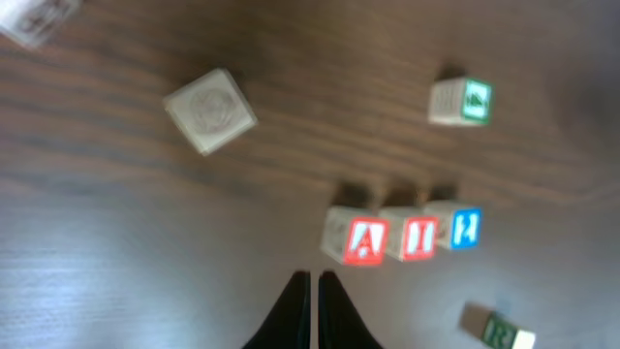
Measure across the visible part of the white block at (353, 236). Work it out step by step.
Actual size ≈ 4.2 cm
Edge pixels: (324, 231), (386, 242)
Size in the image = √((386 - 324)² + (242 - 231)²) = 63 px
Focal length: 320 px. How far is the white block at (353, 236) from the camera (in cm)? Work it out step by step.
Depth = focal length × actual size / size in the image = 320 × 4.2 / 63 = 21.3 cm
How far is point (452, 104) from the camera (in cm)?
22.6
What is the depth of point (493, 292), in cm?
31.6
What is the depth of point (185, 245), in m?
0.18
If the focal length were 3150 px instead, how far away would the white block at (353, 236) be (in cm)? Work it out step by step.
Depth = focal length × actual size / size in the image = 3150 × 4.2 / 63 = 210.0 cm
